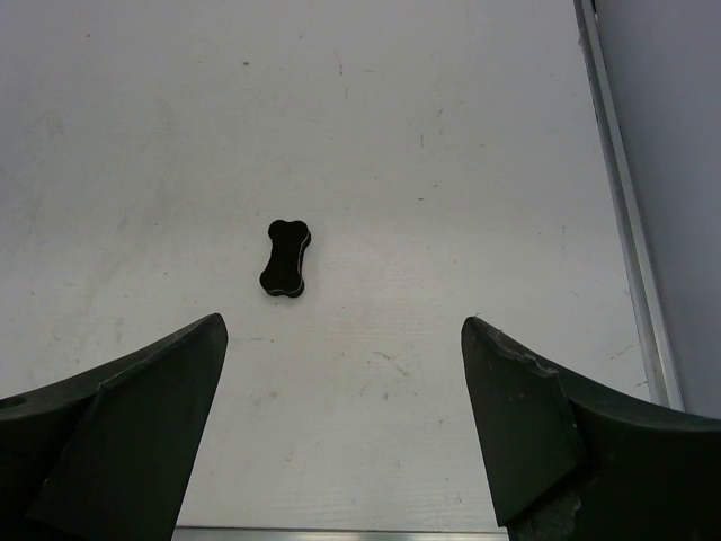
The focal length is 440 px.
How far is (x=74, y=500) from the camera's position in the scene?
0.07 metres

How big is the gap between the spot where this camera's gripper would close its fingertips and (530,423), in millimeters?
72

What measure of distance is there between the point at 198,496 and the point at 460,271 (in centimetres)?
30.5

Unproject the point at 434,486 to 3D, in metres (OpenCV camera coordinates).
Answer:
(0.061, 0.174, 0.365)

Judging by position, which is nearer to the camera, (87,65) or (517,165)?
(517,165)

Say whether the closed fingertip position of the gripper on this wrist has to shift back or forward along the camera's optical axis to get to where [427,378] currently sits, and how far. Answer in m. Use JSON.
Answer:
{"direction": "forward", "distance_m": 0.243}

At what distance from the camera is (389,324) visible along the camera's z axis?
1.342 feet

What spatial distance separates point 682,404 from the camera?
37.8cm

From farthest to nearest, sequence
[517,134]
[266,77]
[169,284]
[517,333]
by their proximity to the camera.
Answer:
[266,77], [517,134], [169,284], [517,333]

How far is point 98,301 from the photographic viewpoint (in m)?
0.43

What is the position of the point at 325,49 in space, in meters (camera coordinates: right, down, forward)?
(-0.042, -0.268, 0.514)

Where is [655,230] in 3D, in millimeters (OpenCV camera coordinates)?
(299, -48, 444)

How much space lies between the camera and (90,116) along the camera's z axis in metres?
0.50

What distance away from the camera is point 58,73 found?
52.0cm

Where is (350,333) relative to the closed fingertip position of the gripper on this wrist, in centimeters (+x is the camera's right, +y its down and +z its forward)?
(-0.3, 3.5, 25.9)

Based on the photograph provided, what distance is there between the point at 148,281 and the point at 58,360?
0.356 ft

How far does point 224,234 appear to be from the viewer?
0.45 metres

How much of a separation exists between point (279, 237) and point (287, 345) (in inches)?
4.02

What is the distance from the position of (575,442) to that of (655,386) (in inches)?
15.20

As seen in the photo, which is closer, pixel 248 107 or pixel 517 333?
pixel 517 333

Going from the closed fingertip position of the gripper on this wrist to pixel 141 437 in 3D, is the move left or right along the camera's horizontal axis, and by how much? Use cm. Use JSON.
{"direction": "left", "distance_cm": 4.1}

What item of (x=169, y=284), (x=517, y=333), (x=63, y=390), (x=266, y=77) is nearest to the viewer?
(x=63, y=390)

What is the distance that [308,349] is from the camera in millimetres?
405

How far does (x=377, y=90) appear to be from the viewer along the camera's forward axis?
1.614ft

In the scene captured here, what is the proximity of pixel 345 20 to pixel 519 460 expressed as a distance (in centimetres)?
55.6

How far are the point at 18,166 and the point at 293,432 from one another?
0.42 meters

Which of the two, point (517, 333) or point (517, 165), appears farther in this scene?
point (517, 165)
